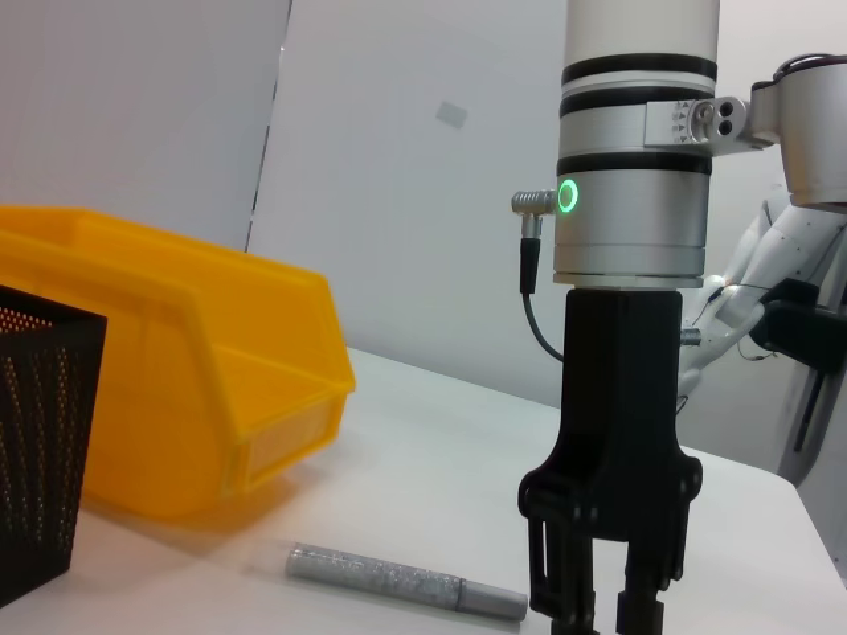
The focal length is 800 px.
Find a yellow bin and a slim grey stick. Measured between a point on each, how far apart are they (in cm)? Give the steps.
Yellow bin: pixel (200, 384), depth ~ 36.8 cm
Slim grey stick: pixel (385, 580), depth ~ 37.1 cm
Difference in the image plane ~ 12.3 cm
Depth difference = 37.1 - 36.8 = 0.3 cm
Distance = sqrt(difference in the image plane**2 + depth difference**2) = sqrt(12.3**2 + 0.3**2) = 12.3 cm
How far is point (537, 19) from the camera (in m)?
0.803
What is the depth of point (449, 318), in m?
0.865
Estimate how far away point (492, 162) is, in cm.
83.2
